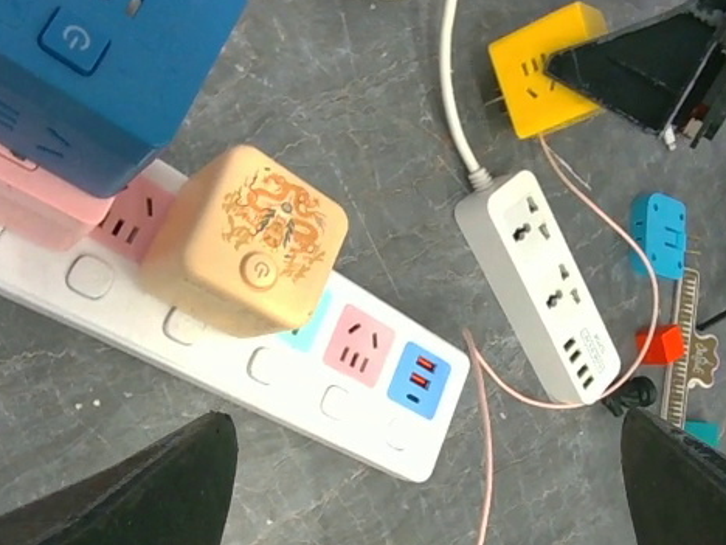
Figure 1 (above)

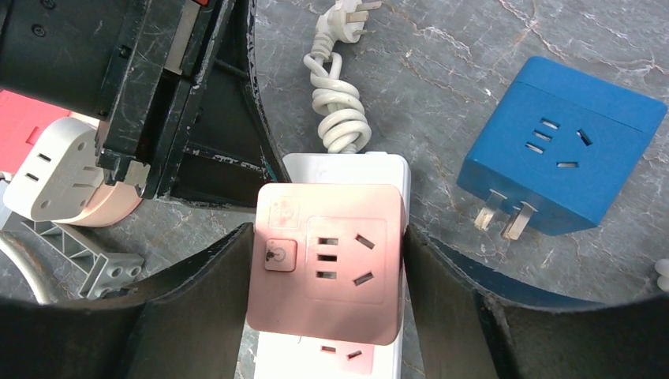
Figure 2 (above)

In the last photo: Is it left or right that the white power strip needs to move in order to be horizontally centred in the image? Right
